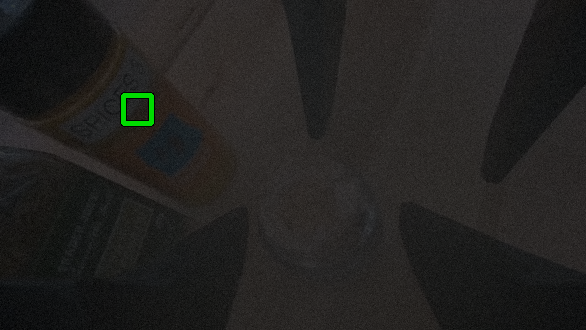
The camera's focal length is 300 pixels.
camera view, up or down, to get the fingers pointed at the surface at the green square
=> Up, toward the surface at the green square.
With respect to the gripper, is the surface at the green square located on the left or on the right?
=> Left, that's it.
